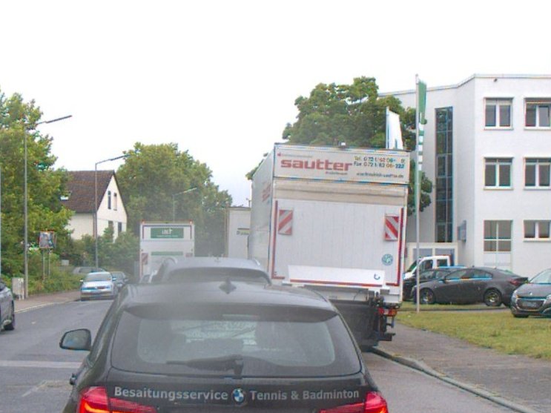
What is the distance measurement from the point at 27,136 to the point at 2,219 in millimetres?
4808

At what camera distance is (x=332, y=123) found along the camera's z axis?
7748 centimetres

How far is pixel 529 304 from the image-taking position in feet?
111

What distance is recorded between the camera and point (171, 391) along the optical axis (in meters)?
5.54

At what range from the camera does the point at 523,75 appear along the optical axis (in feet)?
251

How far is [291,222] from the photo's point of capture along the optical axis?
73.5 ft

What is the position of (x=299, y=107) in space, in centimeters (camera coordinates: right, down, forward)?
(151, -618, 7948)

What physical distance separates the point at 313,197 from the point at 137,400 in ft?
55.8

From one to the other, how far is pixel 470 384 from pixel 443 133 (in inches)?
2530

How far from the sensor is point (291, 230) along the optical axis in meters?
22.4

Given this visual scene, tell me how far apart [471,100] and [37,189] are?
27.7 metres

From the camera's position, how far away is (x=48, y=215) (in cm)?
7138

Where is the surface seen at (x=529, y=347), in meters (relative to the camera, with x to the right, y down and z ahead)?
(4.60, 2.46, 22.15)

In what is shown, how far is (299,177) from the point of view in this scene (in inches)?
887

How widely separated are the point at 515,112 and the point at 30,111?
98.6 feet

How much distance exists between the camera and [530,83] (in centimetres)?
7658

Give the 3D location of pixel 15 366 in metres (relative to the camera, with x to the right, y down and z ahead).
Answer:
(-4.12, 2.42, 18.69)

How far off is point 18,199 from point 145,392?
6488 cm
